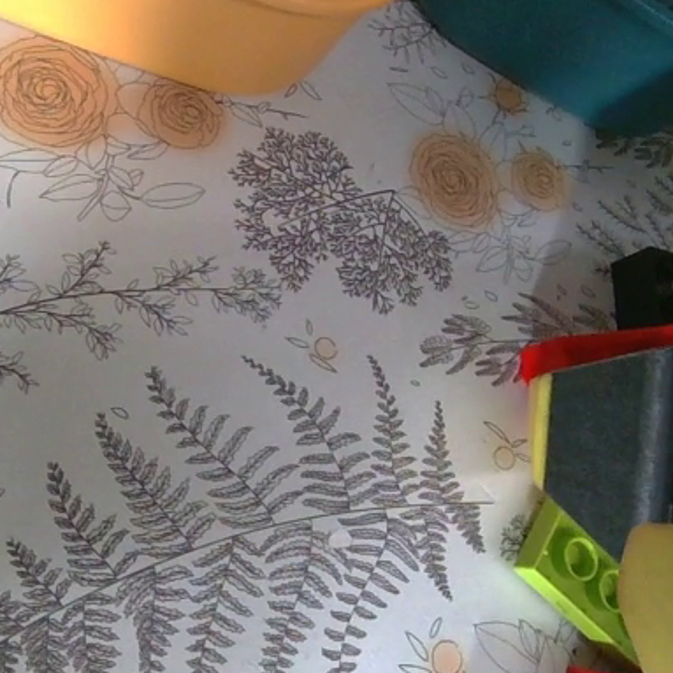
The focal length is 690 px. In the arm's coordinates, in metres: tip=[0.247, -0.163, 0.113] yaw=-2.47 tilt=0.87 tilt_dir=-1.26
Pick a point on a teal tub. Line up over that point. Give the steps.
Teal tub: at (610, 44)
Spot straight below the gripper: (134, 567)
Gap right in the picture ≈ 0.151 m
Gap up in the picture ≈ 0.172 m
Picture right, in the arm's axes = (cos(yaw), sin(yaw)) = (cos(-2.47), sin(-2.47)) = (-0.783, -0.622)
Picture up, in the arm's axes = (-sin(yaw), cos(yaw)) = (0.622, -0.783)
Move = gap right × picture right + gap up × picture up = 0.151 × (-0.783, -0.622) + 0.172 × (0.622, -0.783) = (-0.011, -0.229) m
New position = tip + move = (0.247, -0.163) + (-0.011, -0.229) = (0.236, -0.392) m
Length of the move = √((-0.011)² + (-0.229)²) = 0.229 m
Lined up before moving (within 0.02 m)? 0.229 ≥ 0.02, so no
